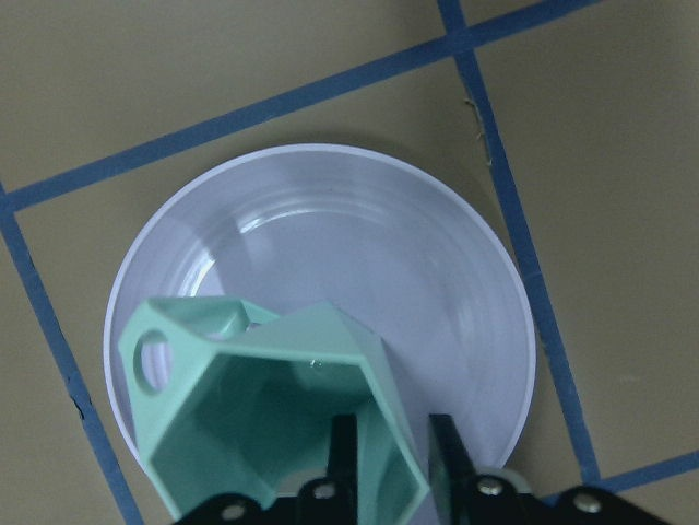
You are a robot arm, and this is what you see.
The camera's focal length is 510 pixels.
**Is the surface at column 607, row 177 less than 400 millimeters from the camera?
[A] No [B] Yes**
B

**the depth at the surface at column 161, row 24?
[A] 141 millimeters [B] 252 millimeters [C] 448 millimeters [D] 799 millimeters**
B

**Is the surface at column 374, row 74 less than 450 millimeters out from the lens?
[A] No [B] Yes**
B

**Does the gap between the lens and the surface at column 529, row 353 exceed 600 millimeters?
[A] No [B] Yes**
A

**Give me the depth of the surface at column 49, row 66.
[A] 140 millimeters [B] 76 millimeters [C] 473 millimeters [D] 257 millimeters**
D

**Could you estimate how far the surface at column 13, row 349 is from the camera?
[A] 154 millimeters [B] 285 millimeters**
B

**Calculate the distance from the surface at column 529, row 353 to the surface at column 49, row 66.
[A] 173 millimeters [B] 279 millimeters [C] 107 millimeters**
B

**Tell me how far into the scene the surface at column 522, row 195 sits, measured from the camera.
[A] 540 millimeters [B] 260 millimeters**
B

